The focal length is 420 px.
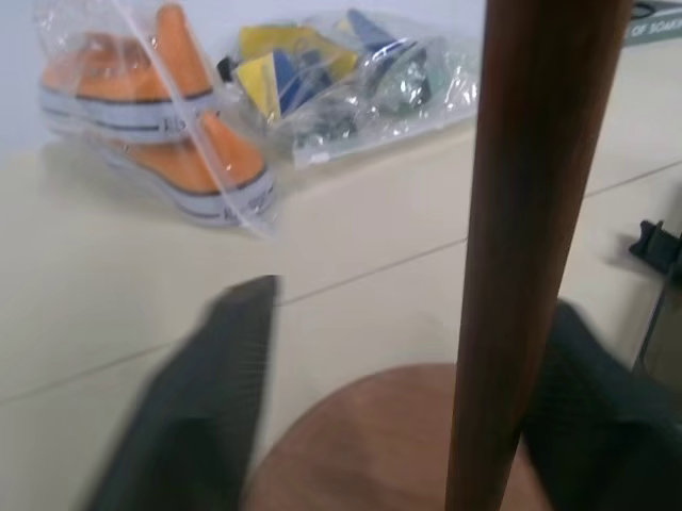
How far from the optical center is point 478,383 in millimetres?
70

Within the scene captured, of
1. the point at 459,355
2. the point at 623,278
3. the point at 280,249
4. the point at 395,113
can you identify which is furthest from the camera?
the point at 395,113

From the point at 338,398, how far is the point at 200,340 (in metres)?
0.11

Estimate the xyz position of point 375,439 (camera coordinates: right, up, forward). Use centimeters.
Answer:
(1.3, -6.8, 15.4)

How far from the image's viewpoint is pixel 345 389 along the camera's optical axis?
17.2 centimetres

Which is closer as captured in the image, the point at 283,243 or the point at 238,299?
the point at 238,299

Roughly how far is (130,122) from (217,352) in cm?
26.0

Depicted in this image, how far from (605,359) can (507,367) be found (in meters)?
0.02

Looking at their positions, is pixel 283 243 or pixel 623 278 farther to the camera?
pixel 283 243

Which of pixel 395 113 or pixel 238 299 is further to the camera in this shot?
pixel 395 113

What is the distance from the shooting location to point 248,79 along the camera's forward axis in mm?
417

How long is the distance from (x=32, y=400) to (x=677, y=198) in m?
0.38

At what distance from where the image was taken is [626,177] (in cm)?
28.7

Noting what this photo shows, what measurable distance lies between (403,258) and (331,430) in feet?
0.38

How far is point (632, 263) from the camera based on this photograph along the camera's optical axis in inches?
8.58

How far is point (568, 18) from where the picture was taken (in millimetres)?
44

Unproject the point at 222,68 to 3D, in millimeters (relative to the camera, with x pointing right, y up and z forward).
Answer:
(-122, 196, 434)

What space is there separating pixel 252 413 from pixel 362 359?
0.12 metres

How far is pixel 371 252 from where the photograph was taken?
0.835 feet

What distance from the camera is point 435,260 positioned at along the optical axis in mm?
242

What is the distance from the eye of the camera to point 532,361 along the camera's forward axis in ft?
0.22

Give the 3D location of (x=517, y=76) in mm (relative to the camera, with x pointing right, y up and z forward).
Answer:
(21, 22, 50)

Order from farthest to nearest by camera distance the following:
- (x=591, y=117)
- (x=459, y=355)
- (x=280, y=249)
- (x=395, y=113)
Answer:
(x=395, y=113)
(x=280, y=249)
(x=459, y=355)
(x=591, y=117)
